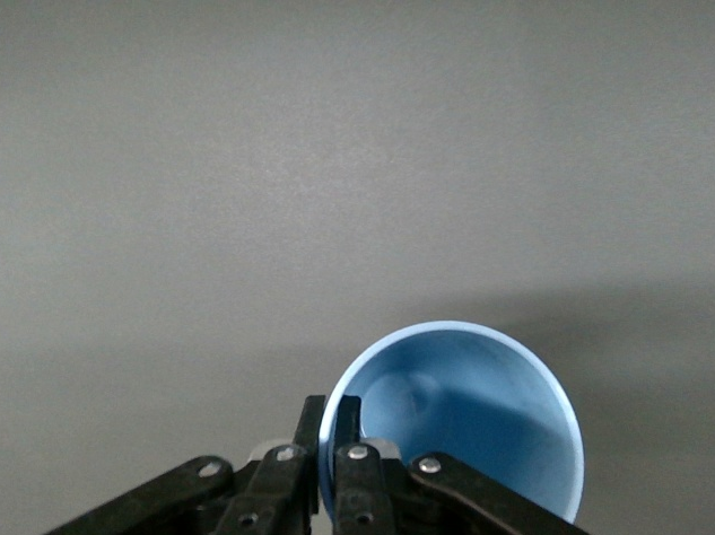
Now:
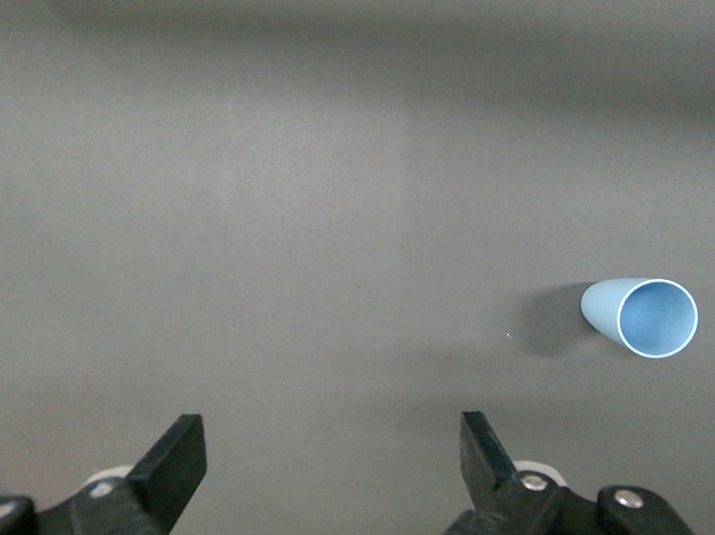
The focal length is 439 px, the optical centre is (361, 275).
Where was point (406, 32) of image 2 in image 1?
out of view
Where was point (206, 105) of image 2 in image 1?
[110, 69]
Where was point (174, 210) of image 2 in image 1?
[89, 278]
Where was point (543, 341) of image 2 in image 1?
out of view
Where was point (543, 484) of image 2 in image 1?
on the gripper
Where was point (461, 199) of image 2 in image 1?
[676, 156]
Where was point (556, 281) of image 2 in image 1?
out of view
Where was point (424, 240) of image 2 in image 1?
[597, 266]
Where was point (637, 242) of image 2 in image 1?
out of view
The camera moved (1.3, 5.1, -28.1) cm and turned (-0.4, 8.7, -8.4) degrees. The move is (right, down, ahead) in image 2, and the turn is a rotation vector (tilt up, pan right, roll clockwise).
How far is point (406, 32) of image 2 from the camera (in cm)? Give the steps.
Same point in image 1: out of view, so can't triangulate
Estimated depth: about 51.3 cm
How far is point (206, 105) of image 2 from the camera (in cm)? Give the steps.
Same point in image 1: (110, 69)
Lens distortion: small
With the camera's turn undone = (110, 69) rotated by (0.4, -8.7, 8.4) degrees = (50, 1)
Shift in x = 50 - 206 = -156 px
Pixels from centre = 50 - 361 = -311 px
Depth = (focal length * move right - pixels from centre * move ahead) / shift = (439 * 1.3 - (-311) * (-28.1)) / (-156) = (570.7 - 8739.1) / (-156) = -8168.4 / (-156) = 52.4 cm
